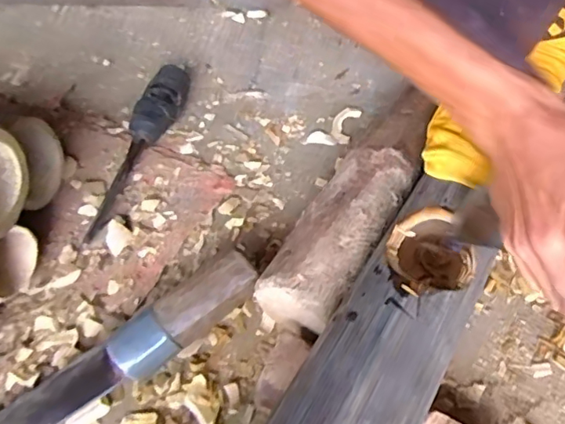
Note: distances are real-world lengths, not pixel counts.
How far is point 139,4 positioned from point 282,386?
1.626 feet

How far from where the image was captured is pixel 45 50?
0.651 m

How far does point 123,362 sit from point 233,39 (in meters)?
0.381

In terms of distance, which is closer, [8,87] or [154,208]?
[154,208]

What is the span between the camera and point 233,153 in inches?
20.90

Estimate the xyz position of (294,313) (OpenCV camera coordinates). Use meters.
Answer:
(0.011, 0.070, 0.388)

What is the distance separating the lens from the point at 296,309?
1.245ft

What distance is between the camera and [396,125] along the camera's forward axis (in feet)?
1.452

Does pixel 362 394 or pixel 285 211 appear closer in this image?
pixel 362 394

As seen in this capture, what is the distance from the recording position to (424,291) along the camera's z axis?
0.321 m

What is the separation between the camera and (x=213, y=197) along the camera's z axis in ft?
1.633

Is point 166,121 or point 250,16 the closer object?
point 166,121

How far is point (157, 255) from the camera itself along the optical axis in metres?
0.472

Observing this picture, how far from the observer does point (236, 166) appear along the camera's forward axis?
0.520 meters

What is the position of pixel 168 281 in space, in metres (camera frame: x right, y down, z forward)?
(-0.086, 0.054, 0.462)

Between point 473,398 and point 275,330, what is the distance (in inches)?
6.03

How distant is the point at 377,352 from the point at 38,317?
0.280 meters

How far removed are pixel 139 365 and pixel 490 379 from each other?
245 mm

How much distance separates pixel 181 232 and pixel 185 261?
26mm

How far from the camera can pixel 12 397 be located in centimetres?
42.5

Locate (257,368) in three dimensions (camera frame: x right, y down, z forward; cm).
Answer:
(-1.4, 11.2, 41.4)

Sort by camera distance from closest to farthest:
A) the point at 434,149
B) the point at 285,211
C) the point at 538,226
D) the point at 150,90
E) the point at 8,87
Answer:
the point at 538,226, the point at 434,149, the point at 285,211, the point at 150,90, the point at 8,87

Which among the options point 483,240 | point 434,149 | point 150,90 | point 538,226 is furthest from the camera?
point 150,90
